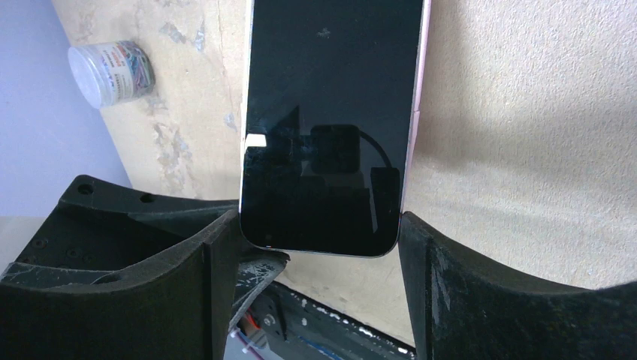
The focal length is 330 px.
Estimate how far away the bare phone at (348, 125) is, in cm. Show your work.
Physical span: about 7.2 cm
Endpoints: (244, 120), (415, 129)
Apparent span = sqrt((415 - 244)^2 + (129 - 120)^2) = 171 px
Distance from the camera = focal length * physical span / apparent span = 330 * 7.2 / 171 = 13.9 cm
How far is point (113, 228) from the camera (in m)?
0.18
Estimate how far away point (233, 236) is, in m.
0.13
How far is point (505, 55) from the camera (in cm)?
13.8
